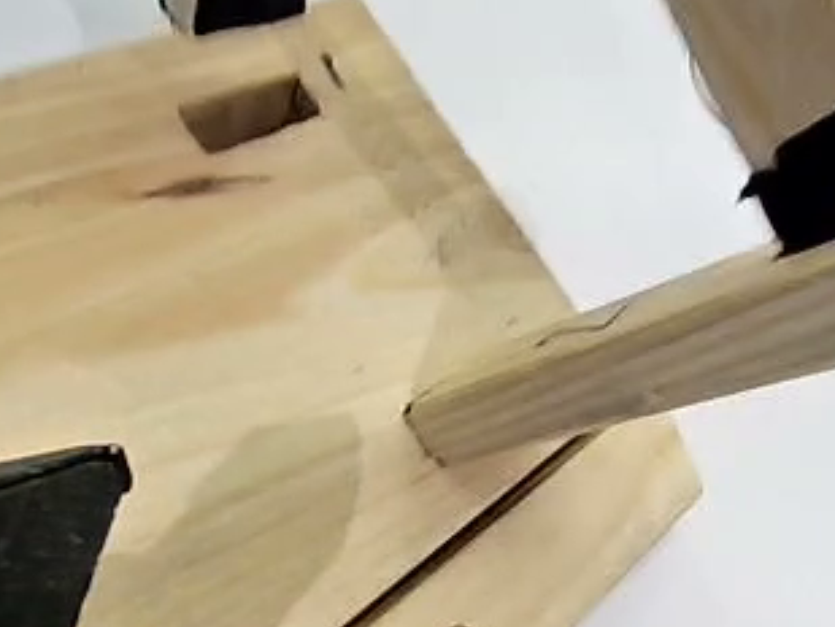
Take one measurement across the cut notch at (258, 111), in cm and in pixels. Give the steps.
Physical size ≈ 3.6 cm
Edge pixels: (189, 133), (313, 95)
Apparent size = sqrt((313 - 189)^2 + (133 - 95)^2) = 130 px
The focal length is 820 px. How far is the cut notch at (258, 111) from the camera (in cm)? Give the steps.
Depth = focal length * physical size / apparent size = 820 * 3.6 / 130 = 22.7 cm
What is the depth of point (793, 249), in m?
0.141
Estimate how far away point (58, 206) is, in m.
0.175
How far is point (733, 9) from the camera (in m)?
0.131
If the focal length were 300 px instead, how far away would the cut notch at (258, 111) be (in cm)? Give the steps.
Depth = focal length * physical size / apparent size = 300 * 3.6 / 130 = 8.3 cm
